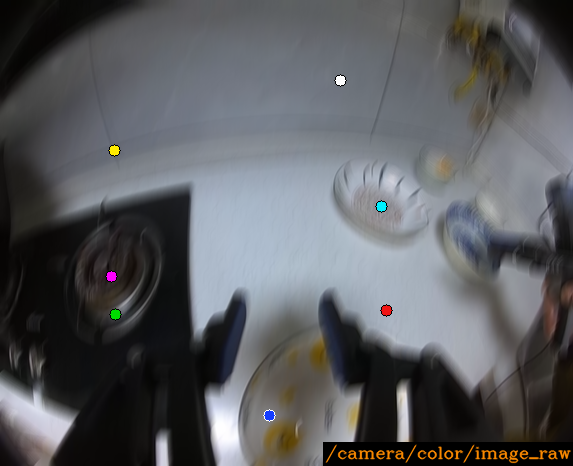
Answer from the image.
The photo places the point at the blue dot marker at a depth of 17.2 cm.
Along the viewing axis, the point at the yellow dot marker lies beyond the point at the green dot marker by 10.8 cm.
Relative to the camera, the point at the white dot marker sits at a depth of 35.1 cm.
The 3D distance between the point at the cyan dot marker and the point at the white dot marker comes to 27.6 cm.
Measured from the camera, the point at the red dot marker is 28.1 cm away.
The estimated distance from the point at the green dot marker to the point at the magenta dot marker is 5.8 cm.
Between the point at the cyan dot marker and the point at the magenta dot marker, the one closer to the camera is the point at the magenta dot marker.
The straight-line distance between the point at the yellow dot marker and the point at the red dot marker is 59.4 cm.
